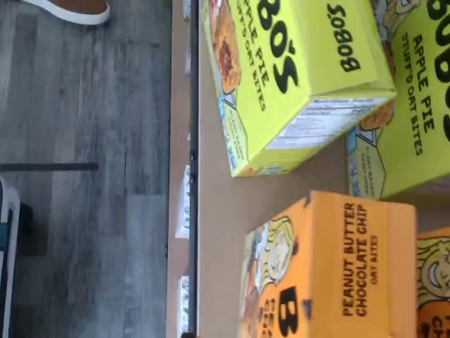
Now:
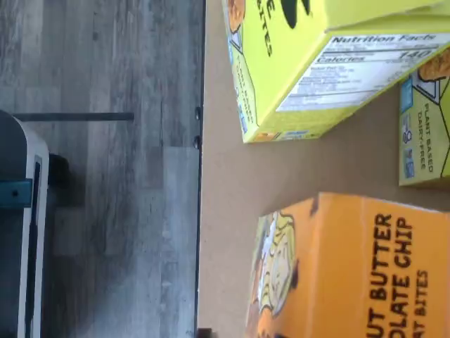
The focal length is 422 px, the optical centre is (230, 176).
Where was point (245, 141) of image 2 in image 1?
[233, 175]
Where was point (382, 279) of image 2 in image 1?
[350, 241]
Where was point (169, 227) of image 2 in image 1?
[132, 273]
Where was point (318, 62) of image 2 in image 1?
[301, 114]
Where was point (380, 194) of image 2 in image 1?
hidden
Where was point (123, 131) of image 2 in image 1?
[87, 180]
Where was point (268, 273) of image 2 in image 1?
[265, 263]
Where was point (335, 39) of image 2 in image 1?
[314, 101]
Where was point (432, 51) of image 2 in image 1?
[371, 108]
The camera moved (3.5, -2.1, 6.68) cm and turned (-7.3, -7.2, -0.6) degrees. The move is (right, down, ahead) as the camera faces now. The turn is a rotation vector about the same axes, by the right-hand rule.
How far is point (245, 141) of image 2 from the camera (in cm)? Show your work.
Match in image 1: (233, 175)
Lens distortion: small
Without the rotation = (233, 175) rotated by (7.3, 7.2, 0.6) degrees = (287, 121)
Shift in x = 287 - 245 = 42 px
Pixels from centre = 287 - 230 = 57 px
Depth = (focal length · move right - pixels from centre · move ahead) / shift = (422 · 3.5 - 57 · 6.68) / 42 = (1477 - 380.76) / 42 = 1096.24 / 42 = 26.1 cm
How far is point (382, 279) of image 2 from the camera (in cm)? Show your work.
Match in image 1: (350, 241)
Lens distortion: small
Without the rotation = (350, 241) rotated by (7.3, 7.2, 0.6) degrees = (408, 190)
Shift in y = 190 - 279 = -89 px
Pixels from centre = 190 - 176 = 14 px
Depth = (focal length · move down - pixels from centre · move ahead) / shift = (422 · (-2.1) - 14 · 6.68) / (-89) = (-886.2 - 93.52) / (-89) = -979.72 / (-89) = 11.0 cm
